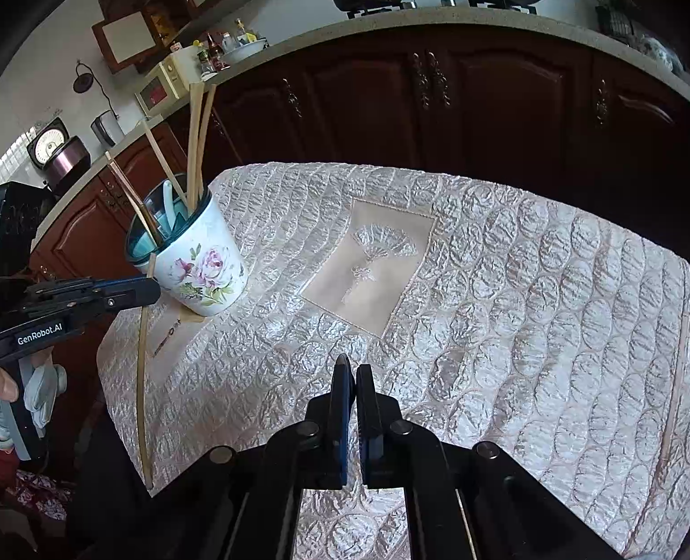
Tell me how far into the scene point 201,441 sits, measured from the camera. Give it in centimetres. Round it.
Approximately 20 centimetres

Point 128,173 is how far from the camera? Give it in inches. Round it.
Approximately 36 inches

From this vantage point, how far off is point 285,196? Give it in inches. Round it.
Approximately 15 inches

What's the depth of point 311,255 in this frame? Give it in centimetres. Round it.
Approximately 31 centimetres

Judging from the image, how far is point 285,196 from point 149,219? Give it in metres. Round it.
Approximately 0.19 metres

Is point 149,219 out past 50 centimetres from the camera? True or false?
False

